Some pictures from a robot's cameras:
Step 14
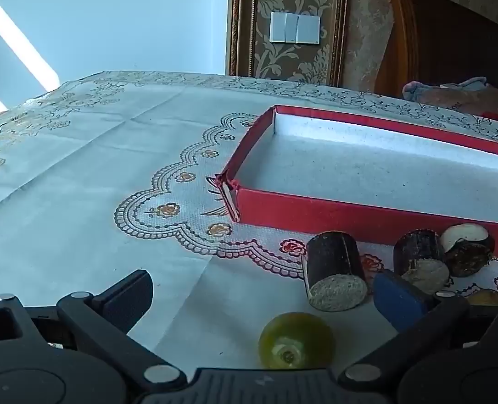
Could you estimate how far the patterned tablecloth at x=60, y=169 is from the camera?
0.305 metres
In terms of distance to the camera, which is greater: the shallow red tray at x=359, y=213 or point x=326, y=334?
the shallow red tray at x=359, y=213
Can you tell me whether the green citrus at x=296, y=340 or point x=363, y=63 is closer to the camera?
the green citrus at x=296, y=340
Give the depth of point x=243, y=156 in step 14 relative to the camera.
0.285 metres
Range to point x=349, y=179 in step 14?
0.311 metres
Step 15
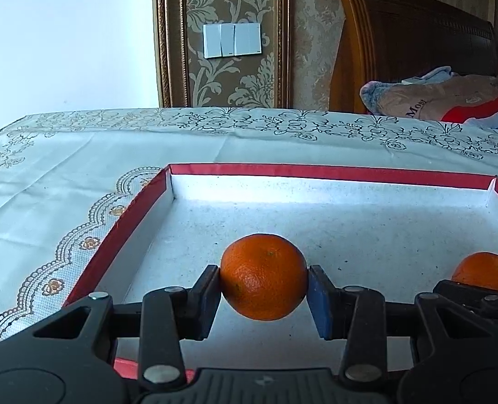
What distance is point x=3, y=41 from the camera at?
0.584 metres
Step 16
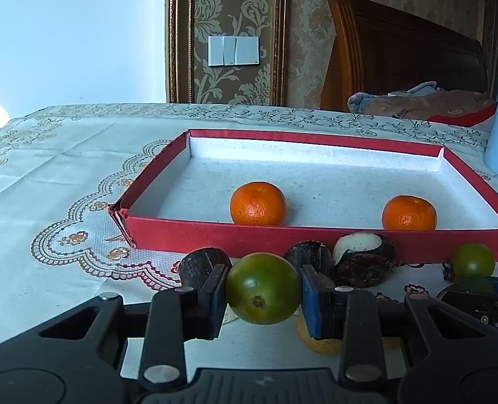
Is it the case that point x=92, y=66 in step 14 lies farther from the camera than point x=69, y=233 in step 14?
yes
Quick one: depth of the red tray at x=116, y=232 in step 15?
0.219 metres
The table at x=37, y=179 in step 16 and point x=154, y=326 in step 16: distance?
0.354 metres
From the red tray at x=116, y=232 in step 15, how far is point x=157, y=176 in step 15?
0.075 metres
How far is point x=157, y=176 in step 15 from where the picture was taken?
0.281 metres
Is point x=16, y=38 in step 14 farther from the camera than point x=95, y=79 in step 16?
no
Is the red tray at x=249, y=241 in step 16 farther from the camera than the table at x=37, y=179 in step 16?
no
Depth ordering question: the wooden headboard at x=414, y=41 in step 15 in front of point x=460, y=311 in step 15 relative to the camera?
no
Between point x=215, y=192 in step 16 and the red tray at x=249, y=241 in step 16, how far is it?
0.112 metres
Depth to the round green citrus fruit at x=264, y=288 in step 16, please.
0.132 metres
